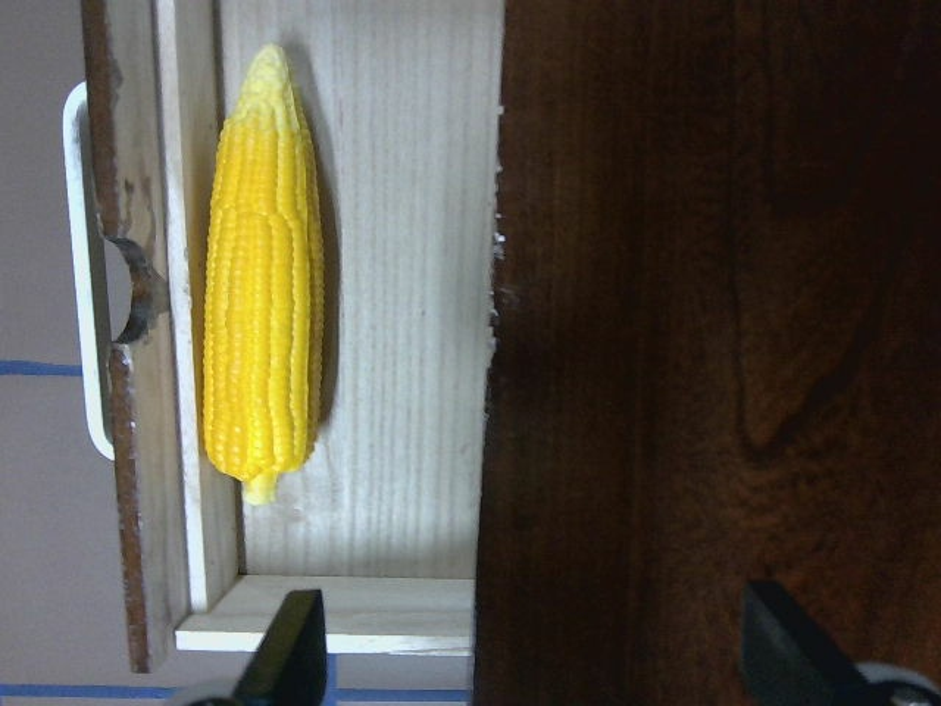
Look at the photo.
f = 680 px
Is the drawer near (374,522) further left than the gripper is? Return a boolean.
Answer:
true
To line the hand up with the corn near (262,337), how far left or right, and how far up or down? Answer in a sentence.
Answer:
Move the gripper 0.096 m left and 0.053 m up.
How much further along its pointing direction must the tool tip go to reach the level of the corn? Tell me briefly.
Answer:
0.114 m or so.
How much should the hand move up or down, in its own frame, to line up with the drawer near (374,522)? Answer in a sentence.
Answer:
In the gripper frame, the vertical correction needed to align with the drawer near (374,522) is 0.040 m down.
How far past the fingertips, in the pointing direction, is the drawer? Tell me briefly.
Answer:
0.161 m more.
